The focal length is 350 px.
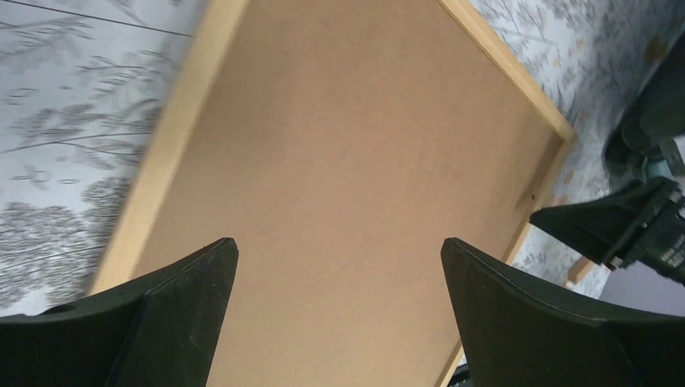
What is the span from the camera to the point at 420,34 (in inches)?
10.43

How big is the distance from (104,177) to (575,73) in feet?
1.509

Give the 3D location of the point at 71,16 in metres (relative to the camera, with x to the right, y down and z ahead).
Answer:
(-0.122, -0.080, 0.160)

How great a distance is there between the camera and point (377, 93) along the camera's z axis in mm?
261

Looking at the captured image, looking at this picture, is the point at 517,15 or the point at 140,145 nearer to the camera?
the point at 140,145

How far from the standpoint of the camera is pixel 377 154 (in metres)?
0.280

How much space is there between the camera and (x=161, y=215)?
209 millimetres

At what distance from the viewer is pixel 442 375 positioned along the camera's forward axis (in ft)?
1.512

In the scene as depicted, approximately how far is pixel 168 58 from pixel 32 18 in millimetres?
54

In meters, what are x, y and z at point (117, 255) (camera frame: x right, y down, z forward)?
(-0.128, 0.035, 0.201)

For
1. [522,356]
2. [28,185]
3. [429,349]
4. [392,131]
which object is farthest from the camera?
[429,349]

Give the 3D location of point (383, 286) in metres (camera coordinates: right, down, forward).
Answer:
(0.039, 0.089, 0.336)

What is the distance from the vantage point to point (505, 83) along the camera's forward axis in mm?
333

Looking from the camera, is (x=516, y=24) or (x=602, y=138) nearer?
(x=516, y=24)

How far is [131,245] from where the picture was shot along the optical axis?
20.5 cm

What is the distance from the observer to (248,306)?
0.864ft

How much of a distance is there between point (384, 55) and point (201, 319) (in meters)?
0.213

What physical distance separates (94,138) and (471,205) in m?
0.326

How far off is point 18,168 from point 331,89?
0.571 feet

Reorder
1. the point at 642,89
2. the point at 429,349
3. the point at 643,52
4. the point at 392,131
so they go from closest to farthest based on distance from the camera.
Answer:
the point at 392,131 → the point at 429,349 → the point at 643,52 → the point at 642,89

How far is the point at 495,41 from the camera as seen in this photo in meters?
0.308

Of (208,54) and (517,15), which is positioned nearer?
(208,54)

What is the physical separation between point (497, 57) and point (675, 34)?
0.391m
